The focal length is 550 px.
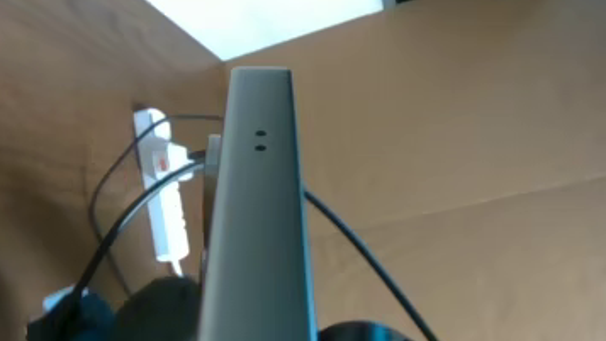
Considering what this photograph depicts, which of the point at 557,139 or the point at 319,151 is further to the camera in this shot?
the point at 319,151

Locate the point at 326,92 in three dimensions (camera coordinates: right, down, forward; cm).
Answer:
(4.7, -16.1, 114.7)

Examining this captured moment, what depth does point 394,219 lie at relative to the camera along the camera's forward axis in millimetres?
1081

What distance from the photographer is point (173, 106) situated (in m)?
0.90

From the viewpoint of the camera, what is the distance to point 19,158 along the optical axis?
50.2cm

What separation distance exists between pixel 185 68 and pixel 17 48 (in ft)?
1.54

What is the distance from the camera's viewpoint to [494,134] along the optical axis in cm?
104.7

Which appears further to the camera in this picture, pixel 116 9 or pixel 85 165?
pixel 116 9

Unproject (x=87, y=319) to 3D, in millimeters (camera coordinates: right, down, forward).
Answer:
(-133, 92, 330)

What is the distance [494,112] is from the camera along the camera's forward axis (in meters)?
1.05

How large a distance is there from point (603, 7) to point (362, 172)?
20.45 inches

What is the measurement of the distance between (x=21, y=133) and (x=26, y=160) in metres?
0.03

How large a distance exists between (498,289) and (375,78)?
0.46 metres

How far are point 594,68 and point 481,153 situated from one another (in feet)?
0.79

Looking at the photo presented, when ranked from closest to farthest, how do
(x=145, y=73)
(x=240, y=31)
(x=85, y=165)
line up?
(x=85, y=165), (x=145, y=73), (x=240, y=31)

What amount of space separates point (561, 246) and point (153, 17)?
0.81 m

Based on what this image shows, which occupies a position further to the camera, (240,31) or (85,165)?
(240,31)

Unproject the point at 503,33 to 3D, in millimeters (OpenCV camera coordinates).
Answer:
(373, -258, 1061)

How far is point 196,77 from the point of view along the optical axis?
103.9cm

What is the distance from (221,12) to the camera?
38.89 inches

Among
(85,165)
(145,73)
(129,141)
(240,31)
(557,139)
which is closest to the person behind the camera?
(85,165)

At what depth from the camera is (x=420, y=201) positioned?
1073 mm

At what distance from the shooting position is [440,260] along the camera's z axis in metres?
1.05
